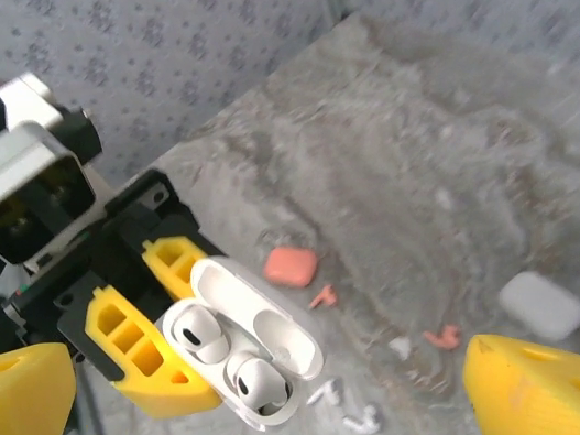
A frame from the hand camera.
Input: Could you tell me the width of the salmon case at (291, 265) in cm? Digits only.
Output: 5.9
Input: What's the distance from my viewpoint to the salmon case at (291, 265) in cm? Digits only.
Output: 48.4
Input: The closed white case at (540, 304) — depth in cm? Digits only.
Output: 36.0
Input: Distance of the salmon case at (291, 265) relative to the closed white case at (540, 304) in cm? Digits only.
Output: 23.9
